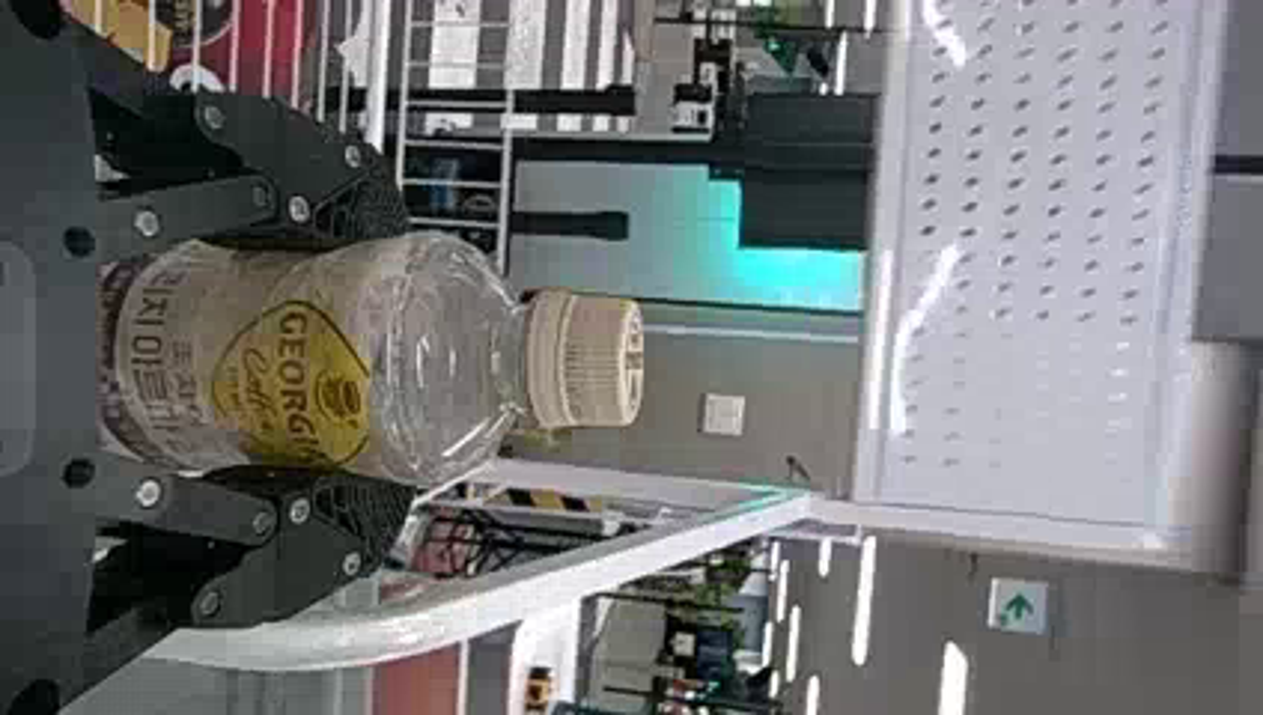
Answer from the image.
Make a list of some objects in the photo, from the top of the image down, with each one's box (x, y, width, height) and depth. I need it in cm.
1. white perforated metal panel: [855, 0, 384, 524], 39.8 cm
2. white metal frame: [152, 0, 1051, 670], 20.6 cm
3. white wall switch: [703, 393, 42, 45], 206.5 cm
4. white wall switch: [989, 578, 60, 57], 277.4 cm

